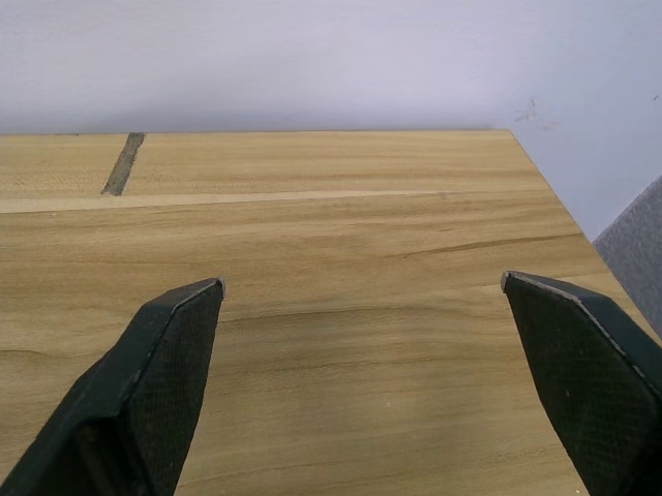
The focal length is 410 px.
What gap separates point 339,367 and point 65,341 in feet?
0.273

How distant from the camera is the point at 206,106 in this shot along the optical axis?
189mm

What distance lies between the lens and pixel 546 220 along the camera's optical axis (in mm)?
185

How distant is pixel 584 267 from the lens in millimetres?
169

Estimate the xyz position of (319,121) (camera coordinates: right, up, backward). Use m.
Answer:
(-0.007, 0.066, -0.207)

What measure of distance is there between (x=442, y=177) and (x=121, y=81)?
15.1 centimetres

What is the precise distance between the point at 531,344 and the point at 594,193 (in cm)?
26.2

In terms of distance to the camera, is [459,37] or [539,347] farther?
[459,37]

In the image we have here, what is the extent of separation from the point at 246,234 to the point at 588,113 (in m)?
0.214

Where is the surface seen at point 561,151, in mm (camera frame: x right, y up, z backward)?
(146, 63, -253)

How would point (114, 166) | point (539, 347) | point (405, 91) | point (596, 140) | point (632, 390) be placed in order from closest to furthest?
point (632, 390)
point (539, 347)
point (114, 166)
point (405, 91)
point (596, 140)

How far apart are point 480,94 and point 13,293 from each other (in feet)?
0.726

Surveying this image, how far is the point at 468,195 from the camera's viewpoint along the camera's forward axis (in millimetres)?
187

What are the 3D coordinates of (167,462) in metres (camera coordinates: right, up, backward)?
(-0.027, -0.035, -0.066)

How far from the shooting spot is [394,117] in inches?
8.42

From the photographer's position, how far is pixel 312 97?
196mm

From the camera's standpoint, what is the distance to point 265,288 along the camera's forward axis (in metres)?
0.139

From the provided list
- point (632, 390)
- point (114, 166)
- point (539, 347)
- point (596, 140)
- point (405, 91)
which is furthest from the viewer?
point (596, 140)

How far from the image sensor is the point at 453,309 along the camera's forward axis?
0.145 m

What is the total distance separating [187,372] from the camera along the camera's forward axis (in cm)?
7.6

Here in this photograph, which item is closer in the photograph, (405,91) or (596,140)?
(405,91)

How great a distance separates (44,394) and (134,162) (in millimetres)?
99
